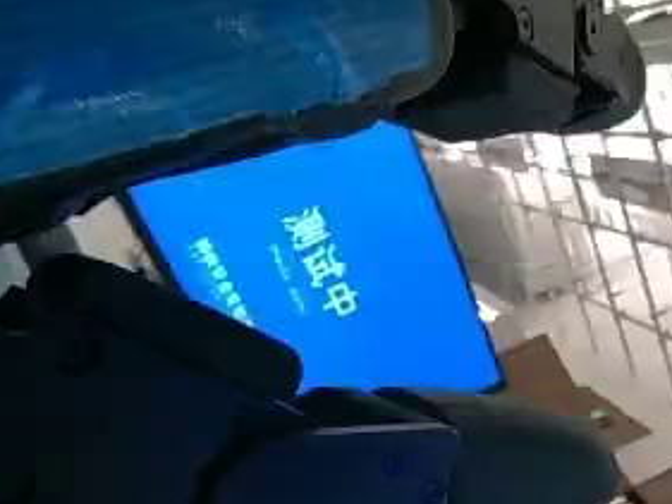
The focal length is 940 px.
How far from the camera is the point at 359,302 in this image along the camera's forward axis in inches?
43.89

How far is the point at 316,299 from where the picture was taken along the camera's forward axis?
3.614 ft

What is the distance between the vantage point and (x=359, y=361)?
1134 millimetres

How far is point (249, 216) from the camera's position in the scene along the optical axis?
1.061 meters

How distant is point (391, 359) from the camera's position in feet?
3.747

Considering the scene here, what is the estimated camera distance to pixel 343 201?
1082 mm
